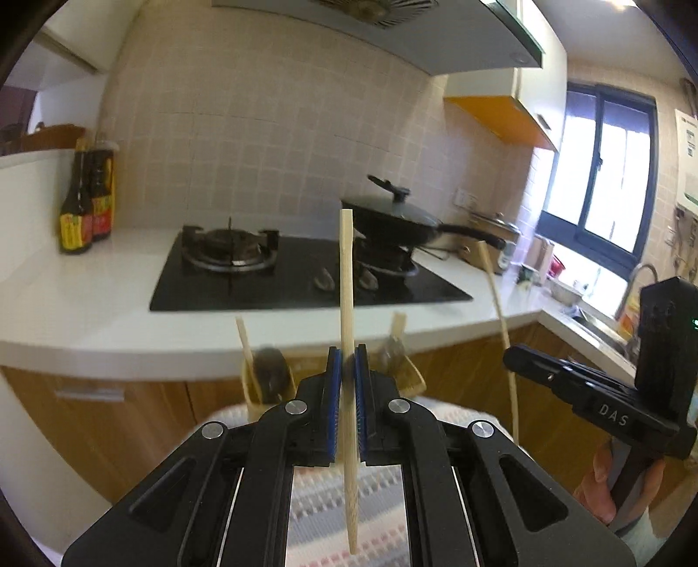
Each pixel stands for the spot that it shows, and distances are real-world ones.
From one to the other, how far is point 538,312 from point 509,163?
34.92 inches

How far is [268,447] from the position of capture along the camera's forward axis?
2.38 inches

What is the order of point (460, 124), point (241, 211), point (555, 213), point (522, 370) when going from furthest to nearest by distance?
point (555, 213) > point (460, 124) > point (241, 211) > point (522, 370)

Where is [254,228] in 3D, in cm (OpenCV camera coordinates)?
(-31.3, -20.2, 83.7)

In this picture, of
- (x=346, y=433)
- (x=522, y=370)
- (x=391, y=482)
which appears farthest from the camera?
(x=391, y=482)

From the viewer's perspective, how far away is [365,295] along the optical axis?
1.758ft

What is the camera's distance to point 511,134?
1003 millimetres

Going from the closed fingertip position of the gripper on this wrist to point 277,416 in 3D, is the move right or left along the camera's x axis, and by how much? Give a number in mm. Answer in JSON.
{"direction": "left", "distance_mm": 22}

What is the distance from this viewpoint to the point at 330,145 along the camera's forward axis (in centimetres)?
81.6

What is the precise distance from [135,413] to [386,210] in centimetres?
67.7

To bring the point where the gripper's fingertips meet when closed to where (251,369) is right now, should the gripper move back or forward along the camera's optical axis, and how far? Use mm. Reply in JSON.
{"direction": "forward", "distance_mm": 122}

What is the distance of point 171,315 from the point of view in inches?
12.79

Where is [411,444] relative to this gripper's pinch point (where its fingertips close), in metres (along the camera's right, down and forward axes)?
(0.017, 0.007, -0.069)

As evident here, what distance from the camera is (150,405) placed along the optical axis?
30.0cm

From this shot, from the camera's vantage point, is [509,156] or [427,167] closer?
[427,167]

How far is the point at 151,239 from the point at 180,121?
0.36 metres

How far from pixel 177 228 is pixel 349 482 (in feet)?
2.75

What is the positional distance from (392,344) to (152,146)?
83.8cm

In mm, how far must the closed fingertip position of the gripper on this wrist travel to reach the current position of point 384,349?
192

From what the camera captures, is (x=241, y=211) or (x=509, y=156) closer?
(x=241, y=211)

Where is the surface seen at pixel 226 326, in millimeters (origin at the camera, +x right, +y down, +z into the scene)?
(-171, 52, 344)

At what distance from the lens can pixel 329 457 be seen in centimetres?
6.2

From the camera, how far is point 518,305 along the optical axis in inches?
29.59

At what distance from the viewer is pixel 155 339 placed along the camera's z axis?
0.27 metres

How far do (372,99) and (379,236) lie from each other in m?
0.56

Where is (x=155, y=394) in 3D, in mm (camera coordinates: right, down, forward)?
(-287, 157, 298)
